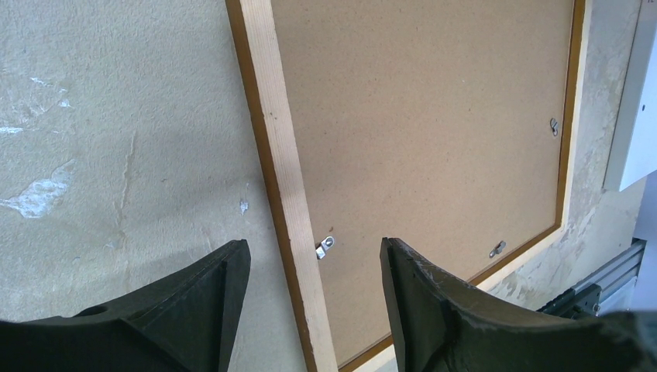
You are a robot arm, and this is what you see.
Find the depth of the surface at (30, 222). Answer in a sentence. Measured from the camera, the surface at (30, 222) is 13.8 cm away.
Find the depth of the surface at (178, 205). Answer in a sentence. Measured from the camera, the surface at (178, 205) is 16.7 cm away.
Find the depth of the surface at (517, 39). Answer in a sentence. Measured from the camera, the surface at (517, 39) is 27.1 cm away.
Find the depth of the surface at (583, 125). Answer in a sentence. Measured from the camera, the surface at (583, 125) is 39.3 cm away.
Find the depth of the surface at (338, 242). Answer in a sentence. Measured from the camera, the surface at (338, 242) is 21.5 cm away.
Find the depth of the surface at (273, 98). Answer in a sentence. Measured from the camera, the surface at (273, 98) is 16.4 cm away.
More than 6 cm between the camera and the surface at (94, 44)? yes
